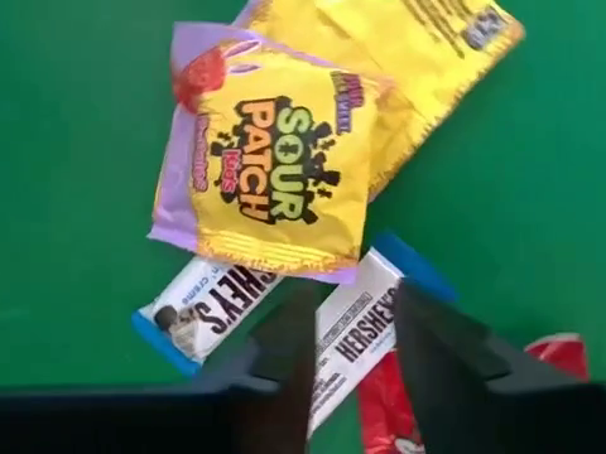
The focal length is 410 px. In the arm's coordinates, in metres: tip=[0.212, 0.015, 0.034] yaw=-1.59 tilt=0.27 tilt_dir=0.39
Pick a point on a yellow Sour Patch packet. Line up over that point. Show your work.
Yellow Sour Patch packet: pixel (264, 189)
Spot straight below the gripper: (362, 276)
Offset right in the image ~ -0.029 m
Offset up in the image ~ 0.028 m
Image right, in the arm's axes = (cos(yaw), sin(yaw)) = (cos(-1.59), sin(-1.59)) = (-0.019, -1.000)
Image up, in the arm's axes = (-sin(yaw), cos(yaw)) = (1.000, -0.019)
Move = offset right * image right + offset up * image up = -0.029 * (-0.019, -1.000) + 0.028 * (1.000, -0.019) = (0.029, 0.028) m
New position = tip + move = (0.212, 0.015) + (0.029, 0.028) = (0.241, 0.043) m
Distance to move = sqrt(0.029**2 + 0.028**2) = 0.040 m
Already lined up (within 0.02 m)? 0.040 >= 0.02, so no
